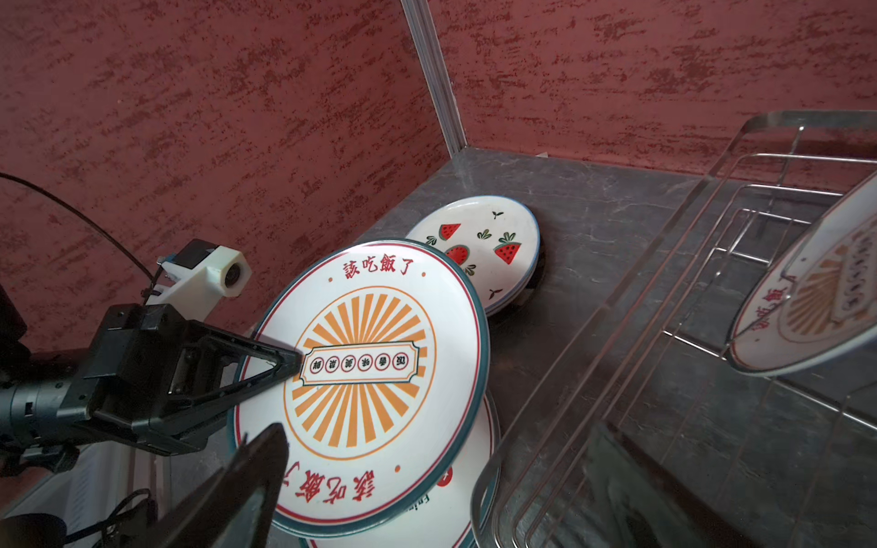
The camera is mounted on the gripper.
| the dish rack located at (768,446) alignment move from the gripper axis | right: 0.23 m, then down: 0.11 m |
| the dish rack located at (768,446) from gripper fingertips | 0.27 m |
